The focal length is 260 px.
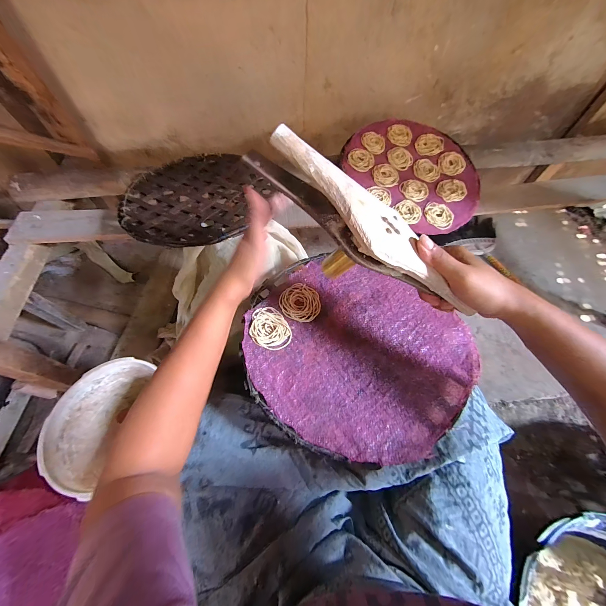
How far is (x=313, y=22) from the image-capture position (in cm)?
65.7

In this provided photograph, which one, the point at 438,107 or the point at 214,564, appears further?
the point at 438,107

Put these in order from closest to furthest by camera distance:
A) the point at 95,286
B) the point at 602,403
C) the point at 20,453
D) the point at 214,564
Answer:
the point at 602,403 → the point at 214,564 → the point at 20,453 → the point at 95,286

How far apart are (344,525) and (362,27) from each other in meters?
1.113

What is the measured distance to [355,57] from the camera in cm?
71.8

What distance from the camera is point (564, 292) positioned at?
0.936 metres

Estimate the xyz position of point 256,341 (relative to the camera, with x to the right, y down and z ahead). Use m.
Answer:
(-0.074, 0.062, 0.407)

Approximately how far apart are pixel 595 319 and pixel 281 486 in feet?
3.771

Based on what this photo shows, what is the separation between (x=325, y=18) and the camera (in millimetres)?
652

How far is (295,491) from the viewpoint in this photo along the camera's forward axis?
1.338ft

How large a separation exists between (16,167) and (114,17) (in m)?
0.741

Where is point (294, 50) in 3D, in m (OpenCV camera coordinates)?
(-0.022, -0.696, 0.705)

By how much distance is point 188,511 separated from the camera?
37.3cm

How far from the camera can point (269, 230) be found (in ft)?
1.830

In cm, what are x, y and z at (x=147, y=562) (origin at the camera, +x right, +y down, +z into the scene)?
(-11.2, 18.7, 18.4)

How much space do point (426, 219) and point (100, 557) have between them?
73.5cm

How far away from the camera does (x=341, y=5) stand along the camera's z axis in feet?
2.087

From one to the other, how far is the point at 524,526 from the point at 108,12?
165.5 centimetres

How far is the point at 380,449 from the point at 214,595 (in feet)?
0.935

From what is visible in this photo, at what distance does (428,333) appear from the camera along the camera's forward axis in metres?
0.428

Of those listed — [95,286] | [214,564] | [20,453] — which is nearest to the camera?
[214,564]

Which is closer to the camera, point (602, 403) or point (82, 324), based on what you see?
point (602, 403)

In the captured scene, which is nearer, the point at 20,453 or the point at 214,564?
the point at 214,564
